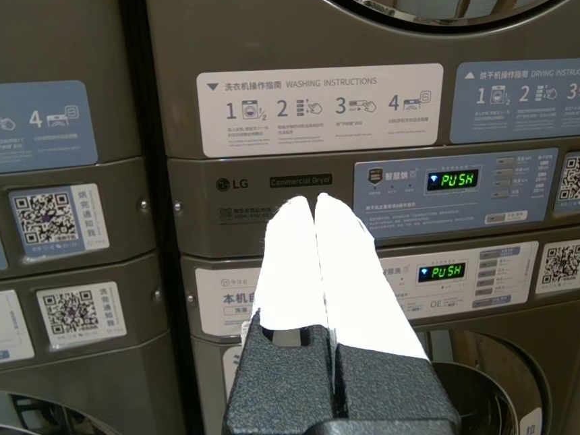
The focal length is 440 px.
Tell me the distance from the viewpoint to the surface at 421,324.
64.2 cm

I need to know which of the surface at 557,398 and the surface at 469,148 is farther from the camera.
the surface at 557,398

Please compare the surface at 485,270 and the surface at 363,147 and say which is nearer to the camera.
the surface at 363,147

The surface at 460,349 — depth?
69.4 cm

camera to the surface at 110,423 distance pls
64.5 cm

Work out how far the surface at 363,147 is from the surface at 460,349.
38.2 cm

